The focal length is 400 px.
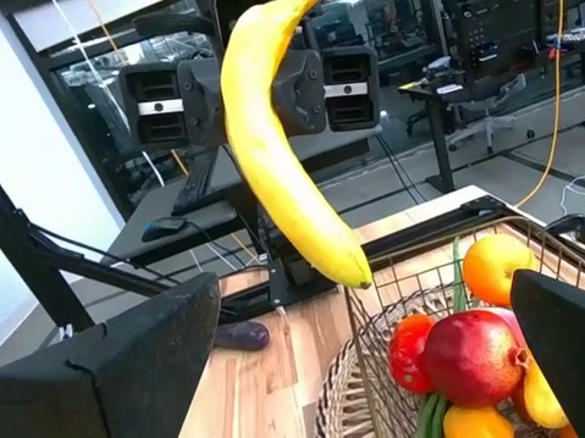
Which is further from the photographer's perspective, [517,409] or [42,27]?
[42,27]

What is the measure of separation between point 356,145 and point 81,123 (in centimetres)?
323.6

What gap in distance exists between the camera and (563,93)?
140.05 inches

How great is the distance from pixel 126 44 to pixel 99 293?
6.503 feet

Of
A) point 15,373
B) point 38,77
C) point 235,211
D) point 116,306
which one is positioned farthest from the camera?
point 38,77

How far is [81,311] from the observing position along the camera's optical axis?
65.5 centimetres

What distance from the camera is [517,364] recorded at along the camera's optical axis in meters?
0.292

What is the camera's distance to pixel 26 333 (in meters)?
3.081

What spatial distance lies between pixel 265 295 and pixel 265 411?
23.0 cm

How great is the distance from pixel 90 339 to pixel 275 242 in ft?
1.899

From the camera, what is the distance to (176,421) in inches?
3.41

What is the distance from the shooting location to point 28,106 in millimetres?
3196

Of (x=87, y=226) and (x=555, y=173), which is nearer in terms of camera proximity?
(x=555, y=173)

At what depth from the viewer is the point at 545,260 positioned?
524mm

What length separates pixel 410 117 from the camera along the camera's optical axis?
3.568 metres

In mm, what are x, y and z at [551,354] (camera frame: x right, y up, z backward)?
(59, -31, -84)

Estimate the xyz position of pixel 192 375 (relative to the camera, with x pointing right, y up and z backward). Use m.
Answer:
(-0.022, -0.036, -0.093)

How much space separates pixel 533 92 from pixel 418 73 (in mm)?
1066

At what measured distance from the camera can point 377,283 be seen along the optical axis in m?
0.628

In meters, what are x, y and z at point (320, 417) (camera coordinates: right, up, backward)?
(0.032, -0.220, -0.435)

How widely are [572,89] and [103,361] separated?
15.064 feet

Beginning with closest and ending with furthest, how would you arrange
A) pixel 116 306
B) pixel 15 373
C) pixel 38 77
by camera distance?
pixel 15 373
pixel 116 306
pixel 38 77

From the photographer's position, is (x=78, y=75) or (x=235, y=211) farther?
(x=78, y=75)
